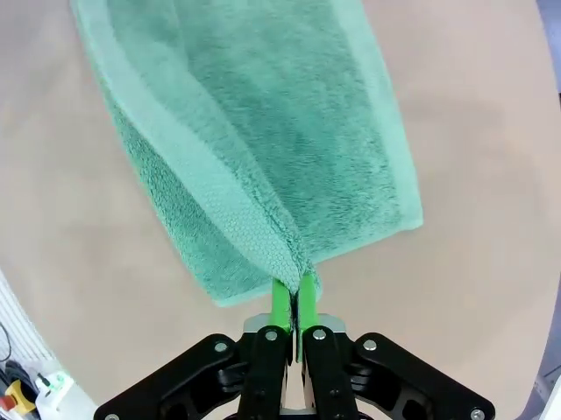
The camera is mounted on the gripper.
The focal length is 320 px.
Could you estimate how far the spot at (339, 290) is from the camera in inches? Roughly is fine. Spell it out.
ten inches

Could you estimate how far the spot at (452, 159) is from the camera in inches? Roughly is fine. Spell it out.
eight inches

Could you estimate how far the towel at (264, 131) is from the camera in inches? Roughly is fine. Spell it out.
eight inches

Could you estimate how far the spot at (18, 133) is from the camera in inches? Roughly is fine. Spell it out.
eight inches

